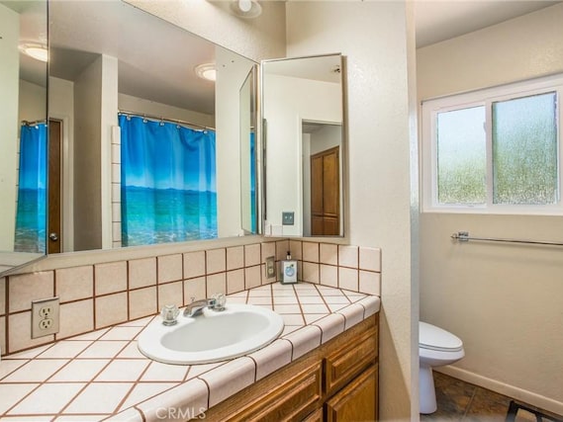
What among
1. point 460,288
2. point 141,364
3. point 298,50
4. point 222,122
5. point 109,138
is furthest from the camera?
point 460,288

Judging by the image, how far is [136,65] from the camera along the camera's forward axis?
111 cm

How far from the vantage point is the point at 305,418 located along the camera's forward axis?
92 cm

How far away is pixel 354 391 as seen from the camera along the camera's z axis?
1148mm

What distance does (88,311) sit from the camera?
93cm

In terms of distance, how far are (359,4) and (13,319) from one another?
1779 millimetres

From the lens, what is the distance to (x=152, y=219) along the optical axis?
44.4 inches

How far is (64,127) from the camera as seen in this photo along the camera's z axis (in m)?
0.93

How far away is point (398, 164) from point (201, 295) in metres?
1.01

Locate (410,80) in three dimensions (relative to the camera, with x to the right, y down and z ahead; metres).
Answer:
(0.55, -0.56, 1.26)

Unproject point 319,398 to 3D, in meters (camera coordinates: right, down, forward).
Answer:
(0.12, 0.62, 0.97)

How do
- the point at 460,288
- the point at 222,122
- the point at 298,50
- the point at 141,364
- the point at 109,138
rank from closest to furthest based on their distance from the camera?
the point at 141,364, the point at 109,138, the point at 222,122, the point at 298,50, the point at 460,288

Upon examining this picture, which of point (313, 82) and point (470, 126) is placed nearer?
point (313, 82)

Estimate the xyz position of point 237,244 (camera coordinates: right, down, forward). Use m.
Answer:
(-0.21, 0.16, 1.42)

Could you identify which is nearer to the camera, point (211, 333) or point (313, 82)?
point (211, 333)

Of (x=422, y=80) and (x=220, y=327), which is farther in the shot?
(x=422, y=80)

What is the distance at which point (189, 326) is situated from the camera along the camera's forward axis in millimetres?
1017

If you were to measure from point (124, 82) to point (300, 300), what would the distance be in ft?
3.61

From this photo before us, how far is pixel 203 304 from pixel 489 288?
6.29 feet

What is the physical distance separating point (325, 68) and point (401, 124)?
1.62 feet

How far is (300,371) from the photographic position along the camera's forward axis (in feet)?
2.95

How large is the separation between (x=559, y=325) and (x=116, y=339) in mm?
2317

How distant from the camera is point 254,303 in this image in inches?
47.8
